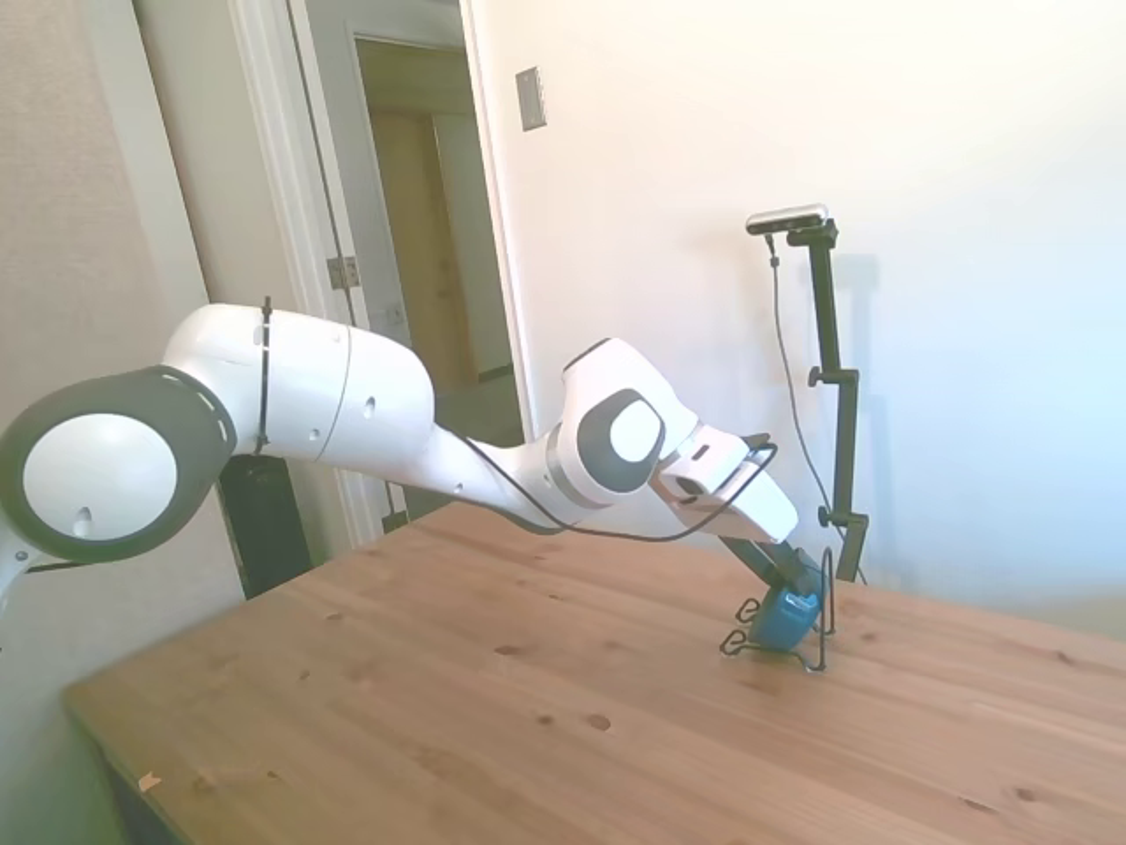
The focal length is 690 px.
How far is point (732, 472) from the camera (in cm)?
66.1
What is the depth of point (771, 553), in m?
0.70
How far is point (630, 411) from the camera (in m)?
0.64
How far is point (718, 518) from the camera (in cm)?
72.2
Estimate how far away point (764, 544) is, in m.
0.70
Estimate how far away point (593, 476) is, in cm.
61.1
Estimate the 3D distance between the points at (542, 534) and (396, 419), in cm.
25.8
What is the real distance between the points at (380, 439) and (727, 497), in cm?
32.6
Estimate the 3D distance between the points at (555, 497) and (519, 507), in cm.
4.9
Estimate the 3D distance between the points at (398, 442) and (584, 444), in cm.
17.2
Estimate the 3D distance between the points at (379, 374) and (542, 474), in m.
0.21
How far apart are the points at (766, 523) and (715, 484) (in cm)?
5.9
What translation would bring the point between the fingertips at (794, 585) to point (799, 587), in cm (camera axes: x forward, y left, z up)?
-4.3, 0.9, 0.8
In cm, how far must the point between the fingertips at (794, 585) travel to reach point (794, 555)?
6.6
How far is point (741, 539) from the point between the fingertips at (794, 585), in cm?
7.4
